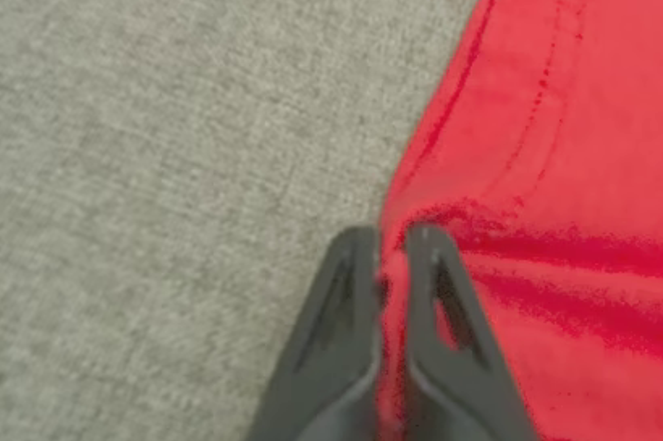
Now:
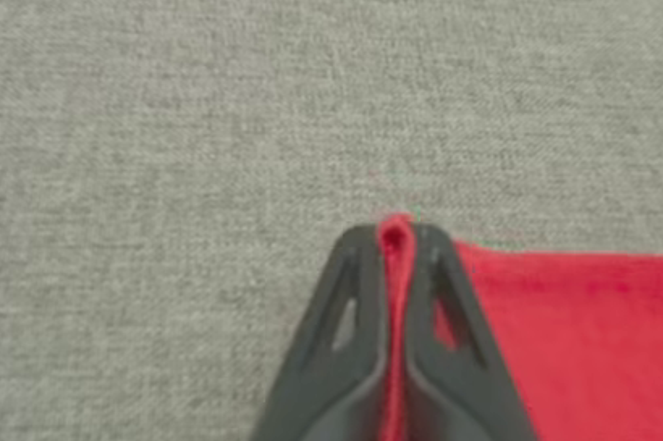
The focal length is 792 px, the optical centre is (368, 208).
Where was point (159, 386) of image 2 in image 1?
out of view
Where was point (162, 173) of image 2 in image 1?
out of view
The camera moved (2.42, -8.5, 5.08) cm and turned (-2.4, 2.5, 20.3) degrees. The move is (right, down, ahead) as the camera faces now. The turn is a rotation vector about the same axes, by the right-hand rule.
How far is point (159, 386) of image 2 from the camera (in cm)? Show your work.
In image 1: out of view, so can't triangulate
Estimated depth ≈ 10.5 cm
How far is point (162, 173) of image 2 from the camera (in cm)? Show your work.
In image 1: out of view, so can't triangulate
Estimated depth ≈ 12.8 cm
